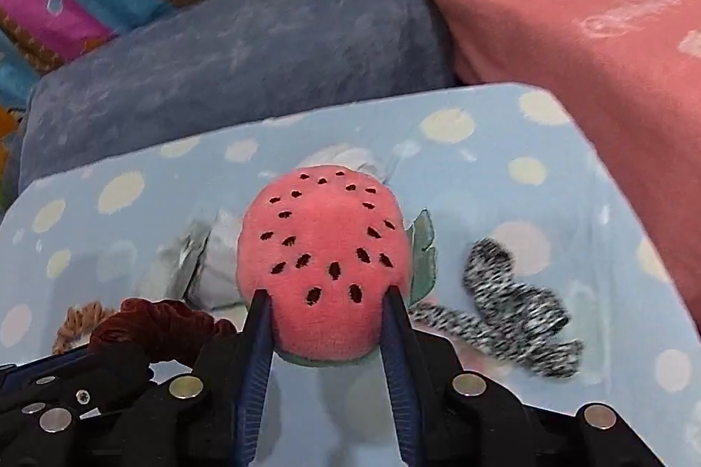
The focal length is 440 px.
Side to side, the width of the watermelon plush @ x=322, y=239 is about 2in.
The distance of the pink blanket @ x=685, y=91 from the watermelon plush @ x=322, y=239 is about 16in.
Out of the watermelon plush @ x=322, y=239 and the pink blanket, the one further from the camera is the pink blanket.
